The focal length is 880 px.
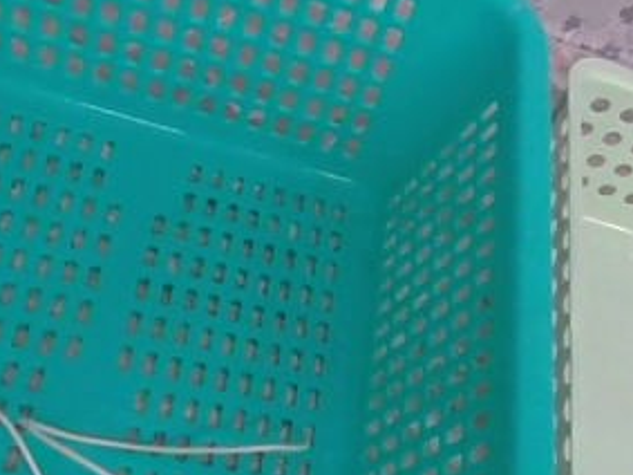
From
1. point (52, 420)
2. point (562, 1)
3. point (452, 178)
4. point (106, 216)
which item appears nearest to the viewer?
point (52, 420)

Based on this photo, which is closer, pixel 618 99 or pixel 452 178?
pixel 452 178

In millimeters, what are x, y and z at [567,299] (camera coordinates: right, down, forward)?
(89, 21, 303)

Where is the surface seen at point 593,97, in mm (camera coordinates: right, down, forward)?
(120, -60, 377)

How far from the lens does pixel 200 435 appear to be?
32.1cm

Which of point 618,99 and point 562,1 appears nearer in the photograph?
point 618,99

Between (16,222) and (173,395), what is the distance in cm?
9.0

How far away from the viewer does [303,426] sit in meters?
0.33

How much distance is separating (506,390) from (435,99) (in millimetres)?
152

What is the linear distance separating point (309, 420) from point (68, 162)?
14.2cm

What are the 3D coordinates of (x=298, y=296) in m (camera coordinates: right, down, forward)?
(-0.007, 0.025, 0.365)

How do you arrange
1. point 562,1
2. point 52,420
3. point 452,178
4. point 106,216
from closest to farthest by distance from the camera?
1. point 52,420
2. point 452,178
3. point 106,216
4. point 562,1

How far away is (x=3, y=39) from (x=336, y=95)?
13.1cm

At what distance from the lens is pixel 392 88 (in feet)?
1.22

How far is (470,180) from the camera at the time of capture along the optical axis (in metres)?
0.32

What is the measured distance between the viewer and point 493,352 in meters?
0.27

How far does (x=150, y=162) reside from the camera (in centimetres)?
38.2

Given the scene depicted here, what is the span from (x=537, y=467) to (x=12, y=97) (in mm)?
263

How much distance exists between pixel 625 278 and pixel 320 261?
6.07 inches

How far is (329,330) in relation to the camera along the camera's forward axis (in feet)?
1.18

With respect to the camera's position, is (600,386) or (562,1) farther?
(562,1)

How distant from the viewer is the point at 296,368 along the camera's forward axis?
34.9cm

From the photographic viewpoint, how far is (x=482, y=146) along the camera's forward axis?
32.6 centimetres
